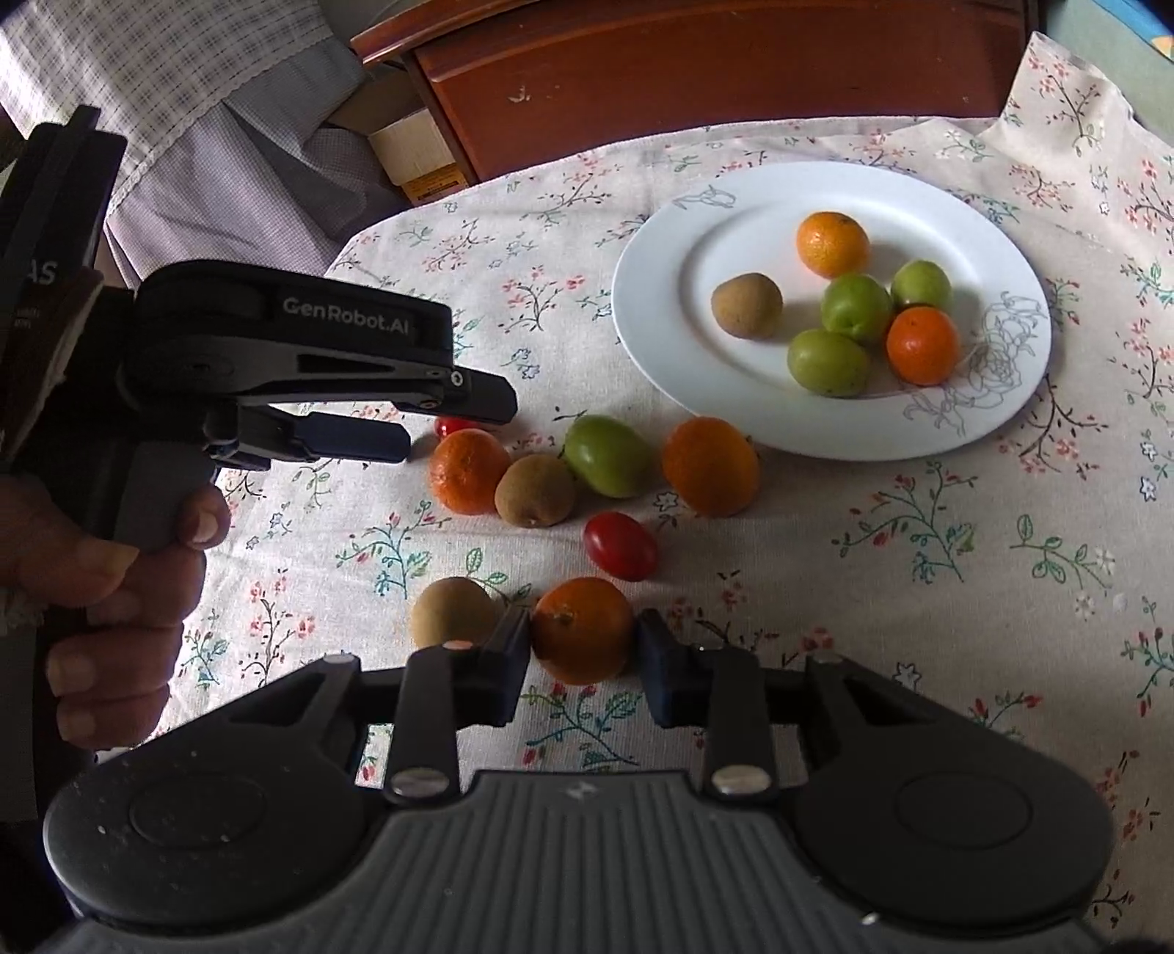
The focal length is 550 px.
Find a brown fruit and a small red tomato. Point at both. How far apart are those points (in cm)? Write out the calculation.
Brown fruit: at (536, 492), depth ≈ 18.9 cm
Small red tomato: at (621, 548), depth ≈ 16.6 cm
Offset across the image ≈ 3.3 cm
Depth offset = 18.9 - 16.6 = 2.3 cm
Straight-line distance = √(offset across the image² + depth offset²) = √(3.3² + 2.3²) = 4.0 cm
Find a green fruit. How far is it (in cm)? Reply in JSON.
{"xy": [825, 362], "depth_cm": 17.5}
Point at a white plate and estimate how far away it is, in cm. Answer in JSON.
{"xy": [739, 223], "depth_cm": 25.2}
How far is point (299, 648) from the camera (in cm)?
20.9
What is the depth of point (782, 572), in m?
0.164
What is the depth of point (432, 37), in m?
0.254
